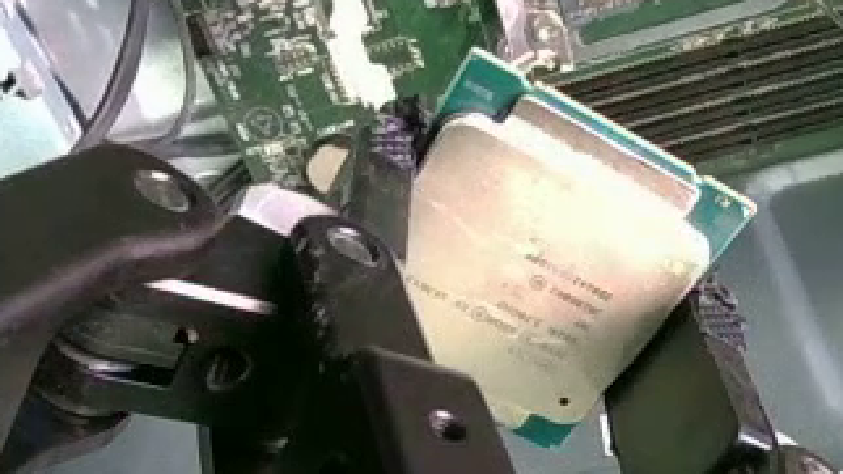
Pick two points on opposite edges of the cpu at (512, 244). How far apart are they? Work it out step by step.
Physical size ≈ 4.2 cm
Opposite edges: (413, 185), (653, 329)
Size in pixels = √((653 - 413)² + (329 - 185)²) = 280 px
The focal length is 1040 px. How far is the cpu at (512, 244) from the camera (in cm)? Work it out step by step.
Depth = focal length · physical size / size in pixels = 1040 · 4.2 / 280 = 15.6 cm
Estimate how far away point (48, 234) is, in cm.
9.2
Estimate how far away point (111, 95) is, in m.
0.270
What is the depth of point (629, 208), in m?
0.146
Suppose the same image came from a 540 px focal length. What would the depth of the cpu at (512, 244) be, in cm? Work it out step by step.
Depth = focal length · physical size / size in pixels = 540 · 4.2 / 280 = 8.1 cm
